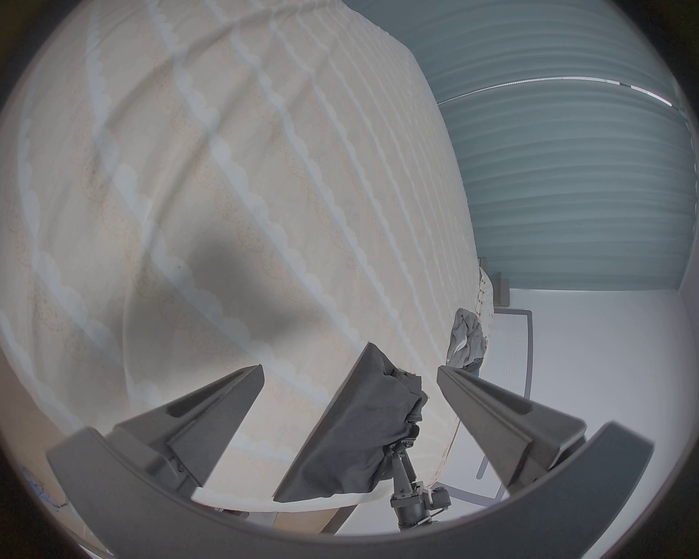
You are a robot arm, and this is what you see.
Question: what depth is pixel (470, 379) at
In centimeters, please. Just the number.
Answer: 6.7

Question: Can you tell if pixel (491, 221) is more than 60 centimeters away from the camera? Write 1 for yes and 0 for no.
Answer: 1

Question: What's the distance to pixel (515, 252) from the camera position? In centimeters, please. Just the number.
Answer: 128.1

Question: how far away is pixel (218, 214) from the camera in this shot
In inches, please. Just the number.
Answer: 4.5

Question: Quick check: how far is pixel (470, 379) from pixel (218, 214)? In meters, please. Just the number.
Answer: 0.177

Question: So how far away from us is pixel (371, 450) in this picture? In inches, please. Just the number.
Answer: 9.2

